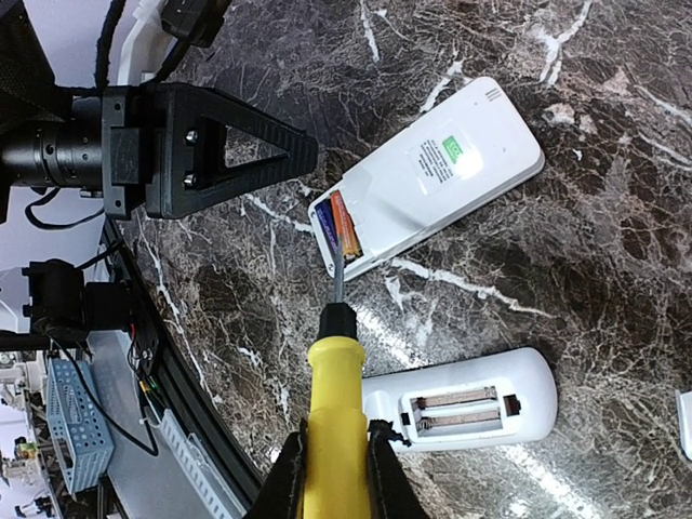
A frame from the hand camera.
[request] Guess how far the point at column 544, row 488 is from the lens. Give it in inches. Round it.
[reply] The camera is 6 inches from the point at column 544, row 488.
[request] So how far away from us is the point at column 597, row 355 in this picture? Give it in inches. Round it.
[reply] About 5 inches.
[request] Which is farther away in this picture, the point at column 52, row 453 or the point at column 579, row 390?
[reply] My answer is the point at column 52, row 453.
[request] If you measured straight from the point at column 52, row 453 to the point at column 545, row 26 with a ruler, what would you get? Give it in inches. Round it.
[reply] About 144 inches.
